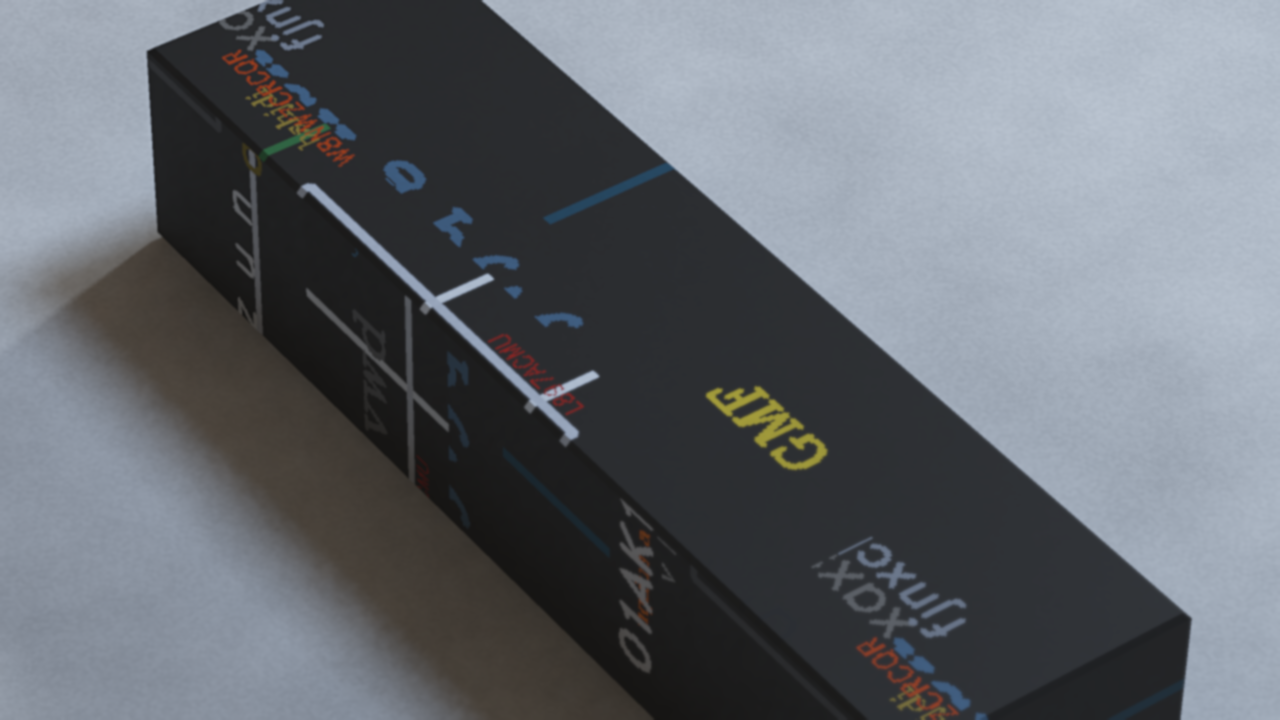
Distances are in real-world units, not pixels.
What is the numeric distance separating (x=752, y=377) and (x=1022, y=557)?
0.047 metres

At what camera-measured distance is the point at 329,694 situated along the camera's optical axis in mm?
693

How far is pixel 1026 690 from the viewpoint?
0.647 m

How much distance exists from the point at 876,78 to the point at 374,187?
105 millimetres

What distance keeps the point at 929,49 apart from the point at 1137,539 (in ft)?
0.362

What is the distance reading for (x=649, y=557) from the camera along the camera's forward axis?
2.207 ft

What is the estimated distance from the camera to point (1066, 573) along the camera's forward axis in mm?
662

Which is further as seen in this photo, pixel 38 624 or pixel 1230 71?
pixel 1230 71

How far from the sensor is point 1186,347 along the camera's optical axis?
2.454 feet

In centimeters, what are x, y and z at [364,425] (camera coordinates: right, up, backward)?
(-3.8, -0.9, -72.9)

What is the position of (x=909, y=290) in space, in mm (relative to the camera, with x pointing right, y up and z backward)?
(38, 10, -757)

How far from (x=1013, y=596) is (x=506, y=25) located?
0.132 m

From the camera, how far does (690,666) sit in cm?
67.5

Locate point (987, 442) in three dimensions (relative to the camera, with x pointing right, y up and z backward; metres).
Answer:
(0.044, -0.011, -0.681)

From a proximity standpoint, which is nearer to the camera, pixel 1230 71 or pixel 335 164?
pixel 335 164

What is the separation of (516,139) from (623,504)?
0.241 ft

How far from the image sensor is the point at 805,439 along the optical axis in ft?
2.233

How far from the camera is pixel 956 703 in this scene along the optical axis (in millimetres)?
645

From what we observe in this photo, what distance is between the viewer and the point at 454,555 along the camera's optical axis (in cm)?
71.4

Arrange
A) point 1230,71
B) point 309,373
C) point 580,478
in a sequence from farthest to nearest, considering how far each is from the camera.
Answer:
point 1230,71, point 309,373, point 580,478

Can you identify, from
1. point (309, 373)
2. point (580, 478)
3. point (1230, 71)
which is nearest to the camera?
point (580, 478)
